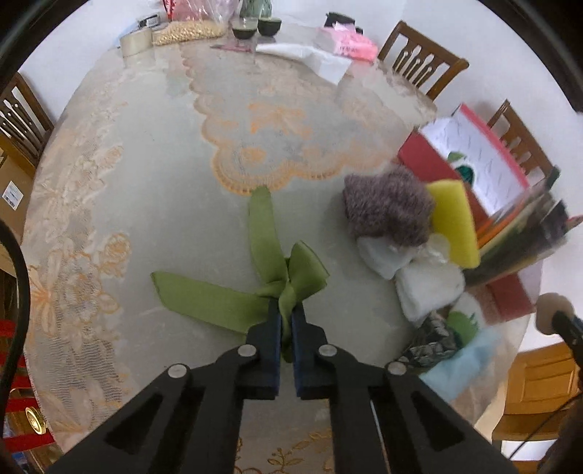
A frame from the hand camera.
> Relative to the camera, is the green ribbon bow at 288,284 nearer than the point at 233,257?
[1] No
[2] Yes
2
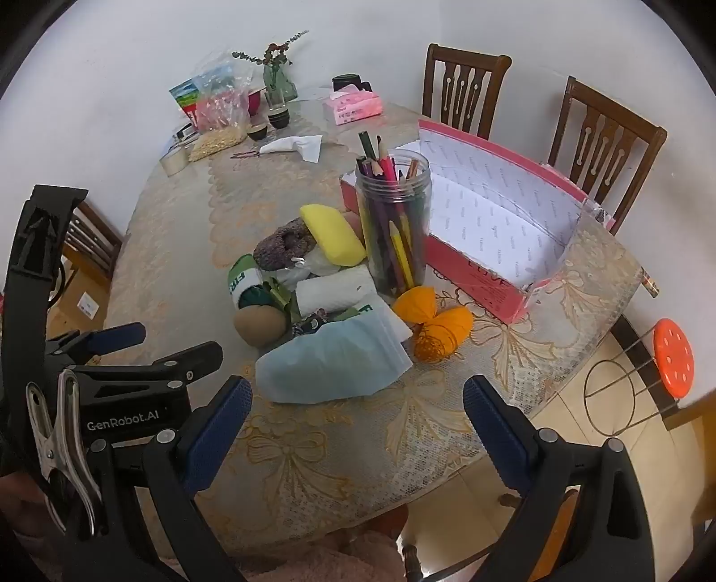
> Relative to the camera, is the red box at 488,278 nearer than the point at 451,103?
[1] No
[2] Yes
2
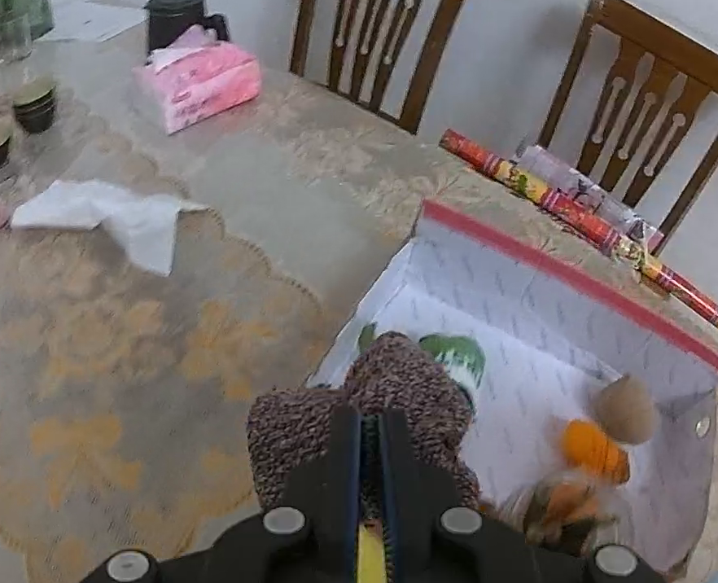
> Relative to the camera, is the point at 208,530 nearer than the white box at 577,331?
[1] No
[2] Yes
2
